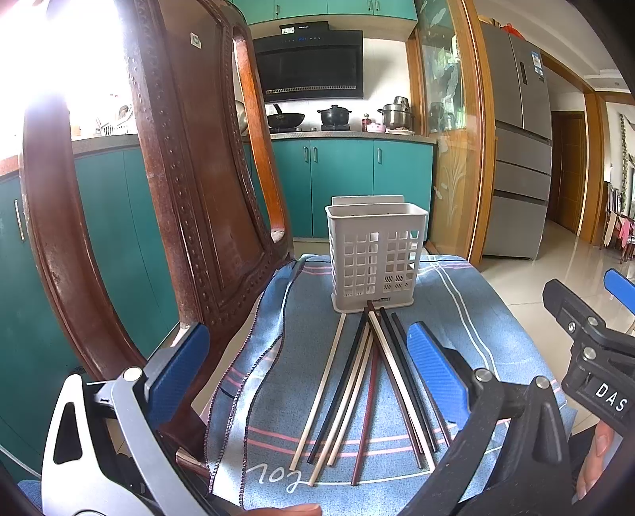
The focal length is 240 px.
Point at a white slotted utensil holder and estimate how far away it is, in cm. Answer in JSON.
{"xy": [377, 254], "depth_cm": 33.8}
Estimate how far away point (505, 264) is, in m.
1.378
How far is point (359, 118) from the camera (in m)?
1.797
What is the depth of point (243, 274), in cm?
29.7
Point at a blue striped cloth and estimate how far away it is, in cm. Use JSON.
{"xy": [457, 318], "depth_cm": 32.5}
